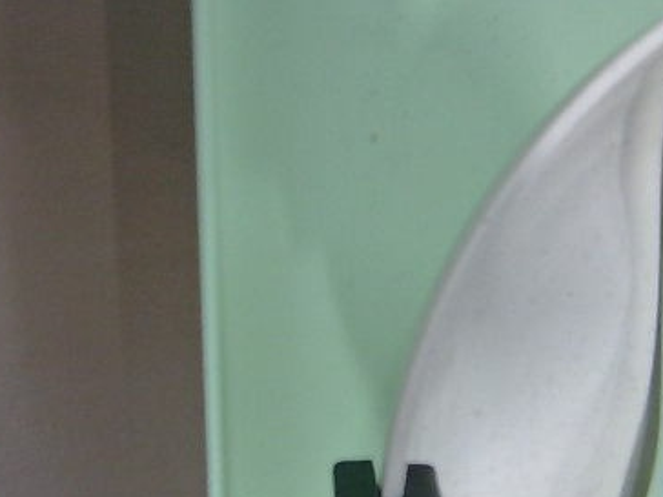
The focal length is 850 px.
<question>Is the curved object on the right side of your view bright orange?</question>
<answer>No, the curved object on the right is pale grey or white.</answer>
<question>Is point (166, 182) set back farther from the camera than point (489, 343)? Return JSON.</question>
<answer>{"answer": true}</answer>
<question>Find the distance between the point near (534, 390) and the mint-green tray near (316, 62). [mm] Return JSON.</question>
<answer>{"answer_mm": 101}</answer>
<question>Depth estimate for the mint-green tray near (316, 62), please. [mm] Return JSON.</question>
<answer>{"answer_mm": 222}</answer>
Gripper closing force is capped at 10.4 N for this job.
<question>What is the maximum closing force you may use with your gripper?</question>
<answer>10.4 N</answer>
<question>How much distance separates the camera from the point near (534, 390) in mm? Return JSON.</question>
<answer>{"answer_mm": 179}</answer>
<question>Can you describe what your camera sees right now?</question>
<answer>I see a pale green surface with a straight raised edge, next to a plain brown area on the left. A smooth, whitish-grey object with a curved rim comes in from the right. Two dark tips, probably my gripper's, show at the bottom.</answer>
